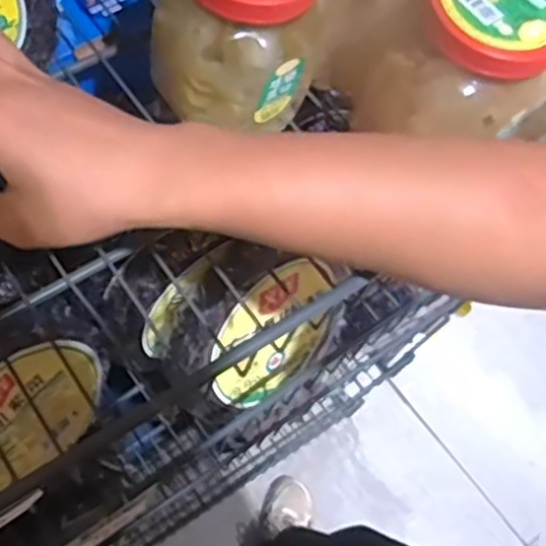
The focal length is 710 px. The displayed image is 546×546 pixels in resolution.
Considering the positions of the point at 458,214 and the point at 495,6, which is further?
the point at 495,6

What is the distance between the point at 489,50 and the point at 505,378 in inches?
56.18

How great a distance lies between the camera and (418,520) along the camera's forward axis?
1610 mm

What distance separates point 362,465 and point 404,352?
1.383 ft

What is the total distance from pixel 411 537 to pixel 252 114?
1.347 meters

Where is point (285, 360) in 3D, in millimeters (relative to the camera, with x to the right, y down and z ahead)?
(9, 87, 711)

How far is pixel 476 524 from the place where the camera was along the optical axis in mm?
1612

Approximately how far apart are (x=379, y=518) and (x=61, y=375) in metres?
1.174

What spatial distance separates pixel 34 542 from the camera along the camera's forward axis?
2.205 ft

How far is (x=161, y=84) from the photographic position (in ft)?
1.651

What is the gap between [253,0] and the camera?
41.5cm

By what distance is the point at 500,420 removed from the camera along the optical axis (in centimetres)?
177.3

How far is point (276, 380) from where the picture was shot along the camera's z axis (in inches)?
28.07

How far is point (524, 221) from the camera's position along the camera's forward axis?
333 millimetres

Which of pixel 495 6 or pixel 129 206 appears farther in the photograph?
pixel 495 6

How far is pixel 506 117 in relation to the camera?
46.7cm

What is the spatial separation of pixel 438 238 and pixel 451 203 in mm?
17

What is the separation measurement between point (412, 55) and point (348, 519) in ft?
4.293

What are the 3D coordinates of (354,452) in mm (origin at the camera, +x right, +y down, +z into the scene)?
(176, 408, 1640)

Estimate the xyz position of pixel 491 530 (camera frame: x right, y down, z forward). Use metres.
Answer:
(0.461, 0.558, 1.610)
